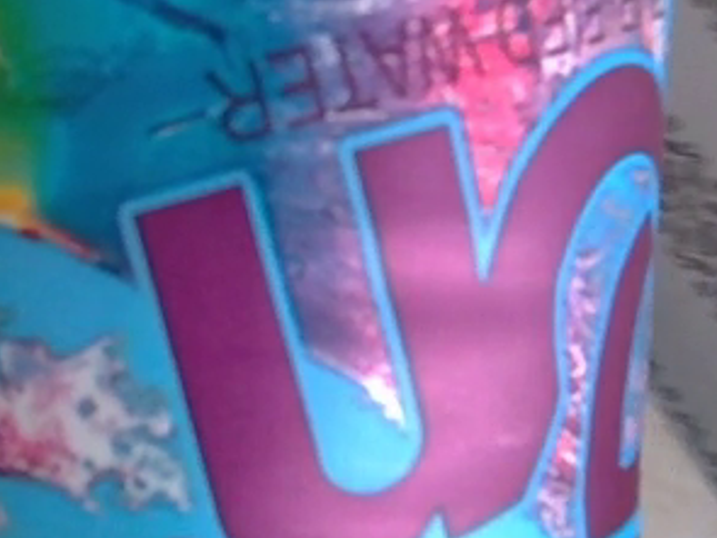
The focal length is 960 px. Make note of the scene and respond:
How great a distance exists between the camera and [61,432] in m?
0.06

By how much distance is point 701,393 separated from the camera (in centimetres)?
82.9

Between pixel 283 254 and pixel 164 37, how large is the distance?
1.5 cm

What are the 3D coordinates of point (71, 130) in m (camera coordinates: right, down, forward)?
(-0.018, -0.009, 0.057)

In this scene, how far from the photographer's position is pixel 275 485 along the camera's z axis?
61 mm

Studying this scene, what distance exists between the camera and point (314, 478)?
62mm

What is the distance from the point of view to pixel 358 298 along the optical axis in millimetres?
61

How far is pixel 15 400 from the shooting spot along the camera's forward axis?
58mm

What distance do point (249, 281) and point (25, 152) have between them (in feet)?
0.05

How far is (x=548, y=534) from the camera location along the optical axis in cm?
7.0

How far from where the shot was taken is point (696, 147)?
0.78 meters

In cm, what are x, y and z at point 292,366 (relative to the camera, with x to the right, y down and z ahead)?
(-0.4, 0.6, 6.1)

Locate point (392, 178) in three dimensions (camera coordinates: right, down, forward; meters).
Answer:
(0.002, -0.006, 0.061)

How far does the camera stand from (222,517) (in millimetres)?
61
